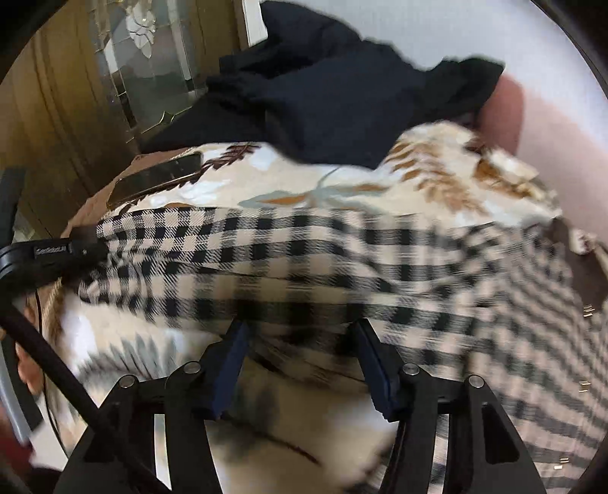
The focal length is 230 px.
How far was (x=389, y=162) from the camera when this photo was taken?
0.262 meters

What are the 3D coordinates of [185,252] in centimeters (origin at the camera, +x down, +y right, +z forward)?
(-0.7, -9.3, 17.3)

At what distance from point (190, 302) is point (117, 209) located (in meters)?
0.241

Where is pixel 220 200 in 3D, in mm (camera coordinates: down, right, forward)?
(-66, -87, 239)

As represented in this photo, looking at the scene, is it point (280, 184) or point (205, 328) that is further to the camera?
point (280, 184)

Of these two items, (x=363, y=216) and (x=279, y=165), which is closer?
(x=363, y=216)

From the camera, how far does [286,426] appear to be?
0.104 m

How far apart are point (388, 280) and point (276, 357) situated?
0.291ft

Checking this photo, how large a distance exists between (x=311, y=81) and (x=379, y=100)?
90 millimetres

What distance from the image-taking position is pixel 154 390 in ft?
0.206

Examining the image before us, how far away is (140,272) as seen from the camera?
144 millimetres

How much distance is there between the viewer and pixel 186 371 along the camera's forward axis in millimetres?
71

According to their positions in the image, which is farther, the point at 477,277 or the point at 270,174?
the point at 270,174

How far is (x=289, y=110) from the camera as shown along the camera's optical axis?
239 millimetres

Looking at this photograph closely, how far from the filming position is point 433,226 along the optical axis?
0.580 feet

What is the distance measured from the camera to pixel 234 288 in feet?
0.401

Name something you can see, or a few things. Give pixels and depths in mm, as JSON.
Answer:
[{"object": "blanket", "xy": [342, 178], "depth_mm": 236}, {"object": "checked garment", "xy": [304, 258], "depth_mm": 151}]

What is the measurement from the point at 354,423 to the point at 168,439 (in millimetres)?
100
